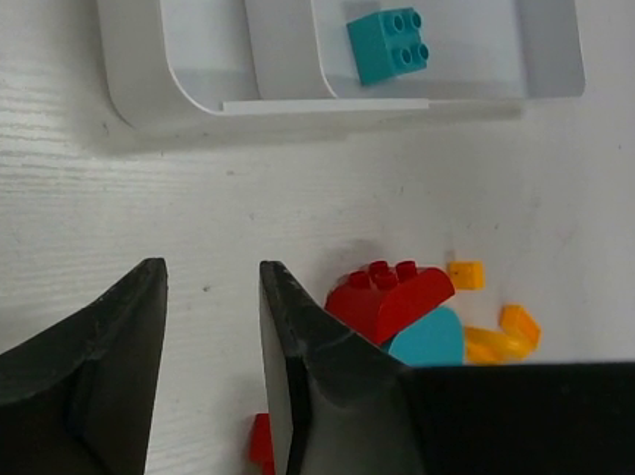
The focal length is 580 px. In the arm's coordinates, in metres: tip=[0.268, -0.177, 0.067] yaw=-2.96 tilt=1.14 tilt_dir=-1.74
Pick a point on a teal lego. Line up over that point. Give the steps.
Teal lego: pixel (387, 44)
Going straight down, the gripper lands at: (111, 277)
Error right in the picture: about 0.125 m
Error up in the picture: about 0.109 m
Picture right, in the arm's axes = (cos(yaw), sin(yaw)) = (cos(-2.96), sin(-2.96)) = (-0.984, -0.181)
Picture up, in the arm's axes = (-sin(yaw), cos(yaw)) = (0.181, -0.984)
Move = error right * picture right + error up * picture up = 0.125 * (-0.984, -0.181) + 0.109 * (0.181, -0.984) = (-0.103, -0.130) m
Goal = tip + move = (0.268, -0.177) + (-0.103, -0.130) = (0.165, -0.307) m
Distance to move = sqrt((-0.103)^2 + (-0.130)^2) = 0.166 m
Lined up already (within 0.02 m)? 0.166 >= 0.02, so no
